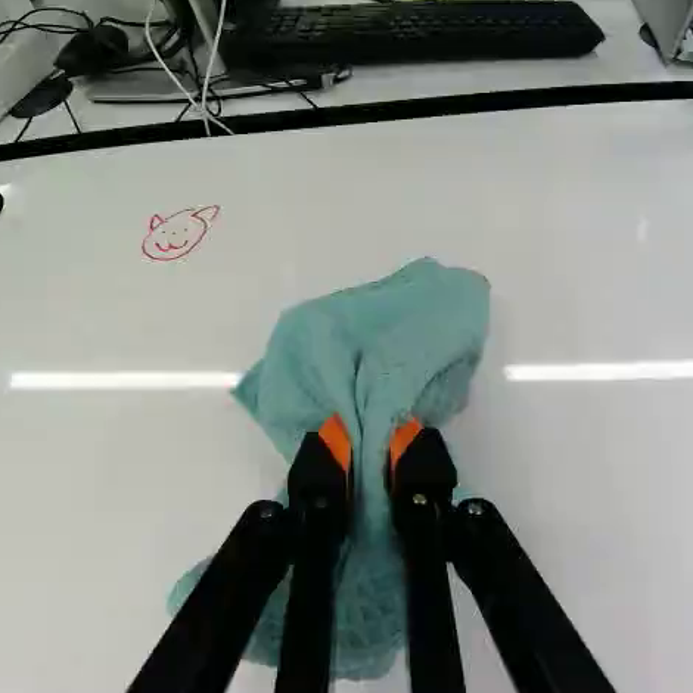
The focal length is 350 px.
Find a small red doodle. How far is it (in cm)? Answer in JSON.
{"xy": [171, 236], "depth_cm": 33.8}
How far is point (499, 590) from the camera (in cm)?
9.9
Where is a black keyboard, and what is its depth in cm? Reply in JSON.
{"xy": [447, 30], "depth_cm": 40.0}
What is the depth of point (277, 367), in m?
0.175
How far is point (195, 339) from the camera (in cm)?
28.5
